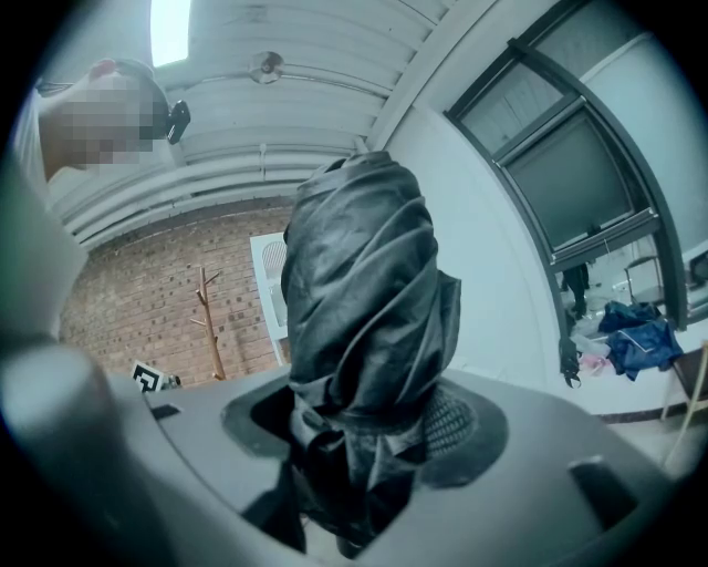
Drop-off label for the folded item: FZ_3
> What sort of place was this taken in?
It is an indoor room with a brick wall, white walls and a white ceiling with exposed pipes.
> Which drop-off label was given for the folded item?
FZ_3
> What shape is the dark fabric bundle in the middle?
It is roughly cylindrical, with folds spiralling around it.
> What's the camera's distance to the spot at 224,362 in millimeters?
879 mm
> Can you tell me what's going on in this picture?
A fisheye view shows a dark, folded-up umbrella-like bundle of fabric held upright close to the camera in a room, with a person whose face is pixelated off to the left.
